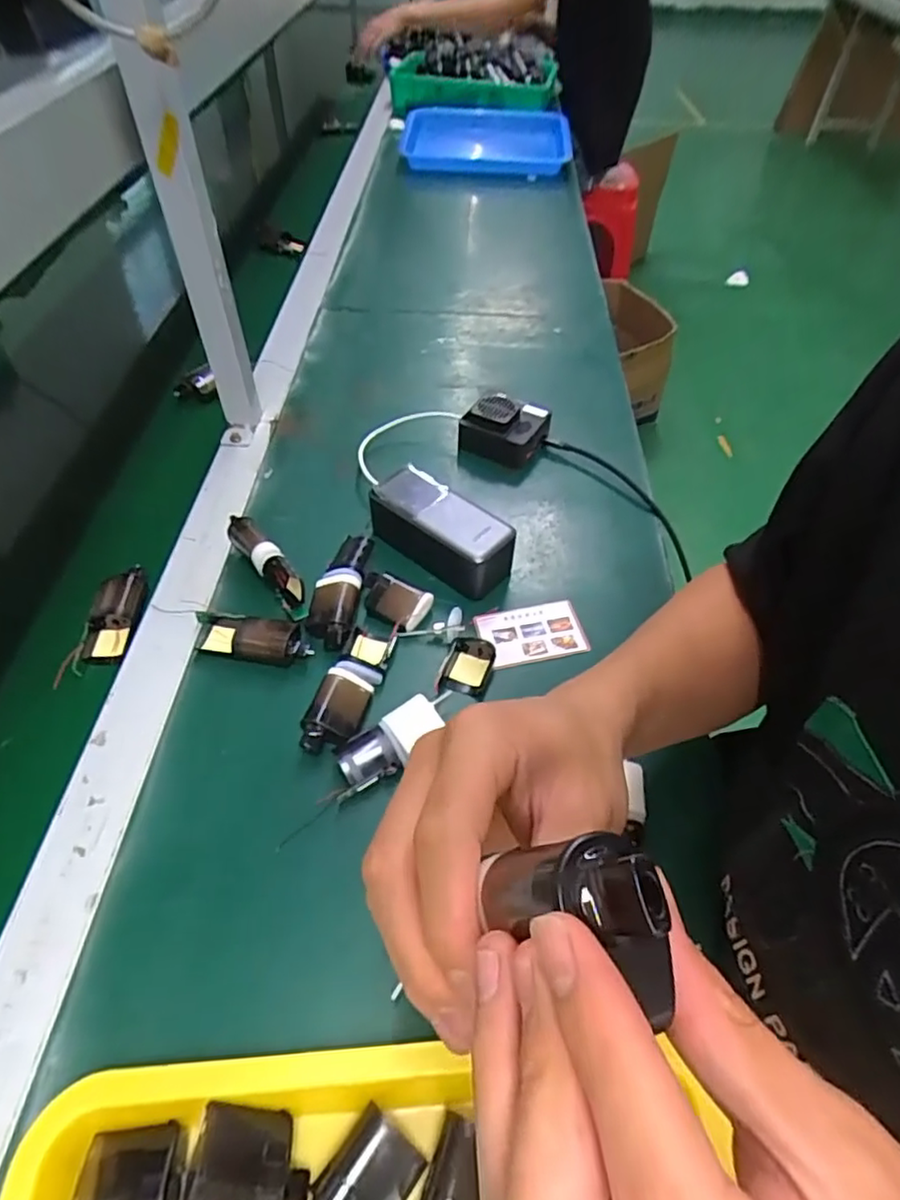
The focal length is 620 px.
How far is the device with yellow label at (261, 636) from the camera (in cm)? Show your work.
Opposite edges: (197, 642), (312, 652)
Real size ≈ 9.0 cm
Size in pixels = √((312 - 197)² + (652 - 642)²) = 115 px
Depth = focal length · real size / size in pixels = 620 · 9.0 / 115 = 48.5 cm
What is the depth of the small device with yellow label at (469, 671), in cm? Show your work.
Opposite edges: (473, 637), (461, 693)
Real size ≈ 4.4 cm
Size in pixels = √((473 - 461)² + (693 - 637)²) = 57 px
Depth = focal length · real size / size in pixels = 620 · 4.4 / 57 = 47.9 cm
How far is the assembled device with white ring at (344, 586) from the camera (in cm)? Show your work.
Opposite edges: (352, 536), (325, 650)
Real size ≈ 9.7 cm
Size in pixels = √((352 - 325)² + (650 - 536)²) = 117 px
Depth = focal length · real size / size in pixels = 620 · 9.7 / 117 = 51.4 cm
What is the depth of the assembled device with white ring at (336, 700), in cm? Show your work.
Opposite edges: (360, 662), (314, 754)
Real size ≈ 7.4 cm
Size in pixels = √((360 - 314)² + (754 - 662)²) = 103 px
Depth = focal length · real size / size in pixels = 620 · 7.4 / 103 = 44.5 cm
